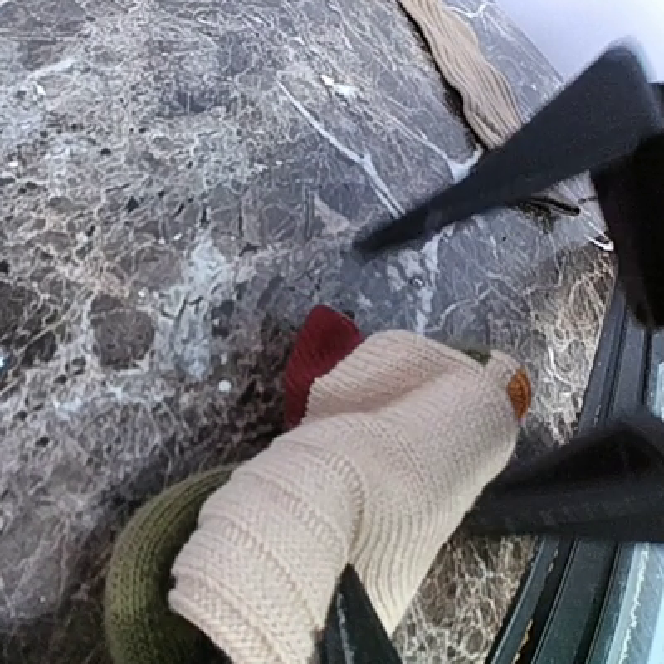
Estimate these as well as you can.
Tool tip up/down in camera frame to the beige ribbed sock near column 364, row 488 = Up
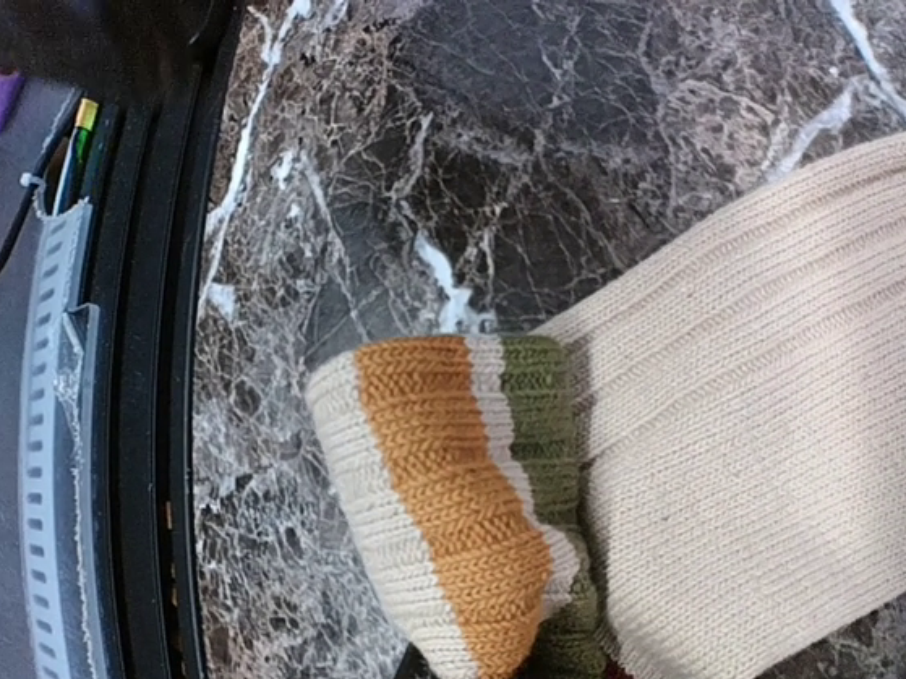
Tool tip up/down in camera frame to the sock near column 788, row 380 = Up
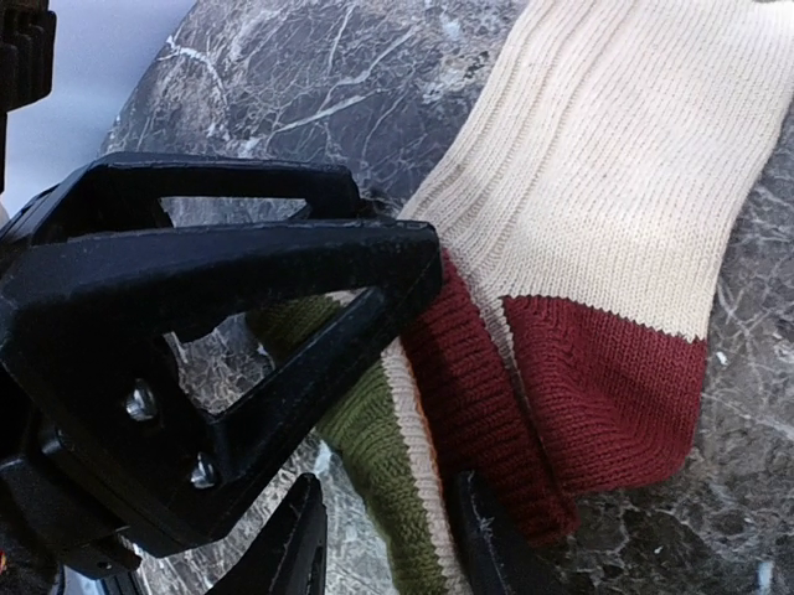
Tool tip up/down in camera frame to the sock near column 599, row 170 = Up
